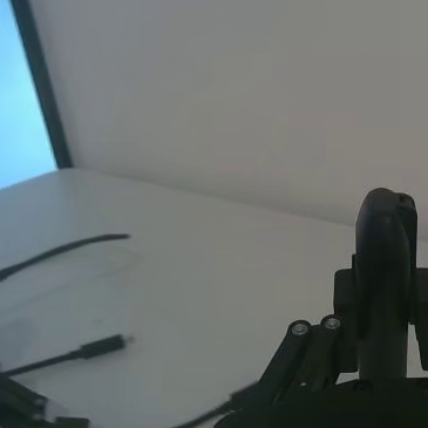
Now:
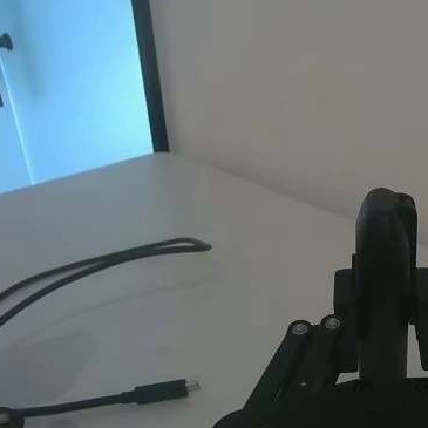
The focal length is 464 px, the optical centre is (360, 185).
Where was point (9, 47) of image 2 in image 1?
out of view
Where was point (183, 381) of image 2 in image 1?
[119, 336]
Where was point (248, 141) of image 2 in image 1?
[150, 151]
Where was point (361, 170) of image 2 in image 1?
[253, 168]
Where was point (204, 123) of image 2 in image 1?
[106, 137]
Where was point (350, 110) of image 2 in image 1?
[238, 120]
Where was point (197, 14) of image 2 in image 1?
[90, 39]
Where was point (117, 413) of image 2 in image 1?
[68, 368]
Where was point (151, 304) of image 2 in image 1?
[81, 291]
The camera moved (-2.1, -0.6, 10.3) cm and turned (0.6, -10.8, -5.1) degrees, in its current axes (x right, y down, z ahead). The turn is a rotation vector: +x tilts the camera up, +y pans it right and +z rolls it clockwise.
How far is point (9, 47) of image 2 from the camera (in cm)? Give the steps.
Same point in image 1: out of view, so can't triangulate
Estimated depth ≈ 89.5 cm
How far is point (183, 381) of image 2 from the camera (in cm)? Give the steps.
Same point in image 1: (119, 336)
Lens distortion: small
Without the rotation = (119, 336) rotated by (-0.6, 10.8, 5.1) degrees = (209, 313)
Disparity in y = 313 - 381 = -68 px
Pixels from centre = 313 - 185 = 128 px
Depth = (focal length * move down - pixels from centre * move ahead) / disparity = (464 * (-0.6) - 128 * 10.3) / (-68) = (-278.4 - 1318.4) / (-68) = -1596.8 / (-68) = 23.5 cm
